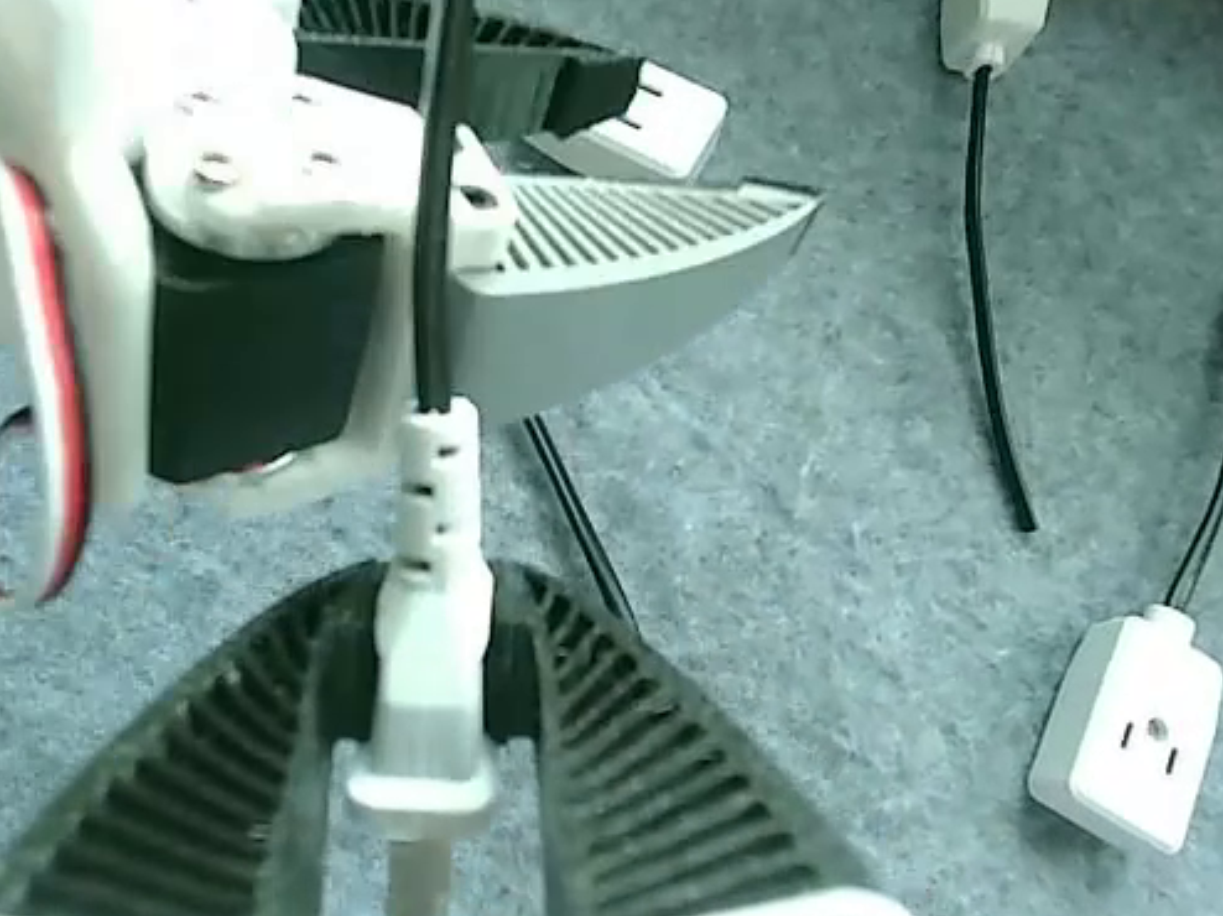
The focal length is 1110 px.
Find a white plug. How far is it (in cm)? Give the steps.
Position in the image: (1130, 729)
Edges: (1097, 836), (1172, 610)
Size in pixels = √((1172 - 1097)² + (836 - 610)²) = 238 px
Real size ≈ 5.7 cm
Depth = focal length · real size / size in pixels = 1110 · 5.7 / 238 = 26.6 cm
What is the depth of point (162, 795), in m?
0.09
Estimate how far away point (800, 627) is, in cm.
27.2
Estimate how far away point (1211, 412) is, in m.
0.31
